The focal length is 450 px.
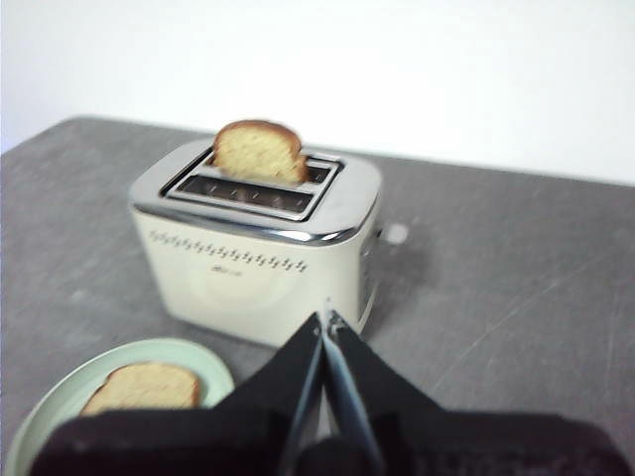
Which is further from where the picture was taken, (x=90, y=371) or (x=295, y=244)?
(x=90, y=371)

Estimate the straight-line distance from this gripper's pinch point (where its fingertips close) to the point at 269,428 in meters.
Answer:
0.08

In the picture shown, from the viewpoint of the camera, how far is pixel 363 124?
836mm

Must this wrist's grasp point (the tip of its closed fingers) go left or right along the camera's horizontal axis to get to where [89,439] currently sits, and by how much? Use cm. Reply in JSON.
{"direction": "left", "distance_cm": 2.8}

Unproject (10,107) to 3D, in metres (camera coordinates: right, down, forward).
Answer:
(-0.782, -0.321, 1.111)

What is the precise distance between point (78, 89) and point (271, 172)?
2.554 feet

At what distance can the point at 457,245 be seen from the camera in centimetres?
64.2

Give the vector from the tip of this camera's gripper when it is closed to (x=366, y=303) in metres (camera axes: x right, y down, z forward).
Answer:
(0.046, 0.049, 0.364)

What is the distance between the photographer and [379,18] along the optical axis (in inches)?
28.15

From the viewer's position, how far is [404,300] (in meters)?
0.56

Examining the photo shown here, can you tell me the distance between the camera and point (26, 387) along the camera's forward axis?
0.49 meters

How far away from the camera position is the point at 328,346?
11.0 centimetres

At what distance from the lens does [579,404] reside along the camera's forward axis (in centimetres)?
44.6

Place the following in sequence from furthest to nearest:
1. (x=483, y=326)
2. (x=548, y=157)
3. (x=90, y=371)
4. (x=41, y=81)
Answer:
(x=41, y=81) > (x=548, y=157) > (x=483, y=326) > (x=90, y=371)

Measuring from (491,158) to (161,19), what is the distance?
2.162ft

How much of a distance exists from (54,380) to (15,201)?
0.43m

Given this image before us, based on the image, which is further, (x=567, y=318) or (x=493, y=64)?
(x=493, y=64)

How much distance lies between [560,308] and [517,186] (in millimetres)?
271

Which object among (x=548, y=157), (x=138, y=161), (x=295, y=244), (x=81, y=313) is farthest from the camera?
(x=138, y=161)

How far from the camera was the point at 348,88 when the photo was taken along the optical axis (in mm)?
802

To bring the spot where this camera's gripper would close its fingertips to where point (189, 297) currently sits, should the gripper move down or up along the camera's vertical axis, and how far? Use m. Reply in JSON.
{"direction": "down", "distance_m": 0.042}

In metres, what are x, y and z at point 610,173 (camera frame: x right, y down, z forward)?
(0.471, -0.105, 0.743)

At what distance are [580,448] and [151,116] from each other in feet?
3.48

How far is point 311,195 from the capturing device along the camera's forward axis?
0.43m

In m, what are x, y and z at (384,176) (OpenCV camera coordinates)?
(0.105, -0.108, 0.794)

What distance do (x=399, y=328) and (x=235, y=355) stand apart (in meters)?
0.19
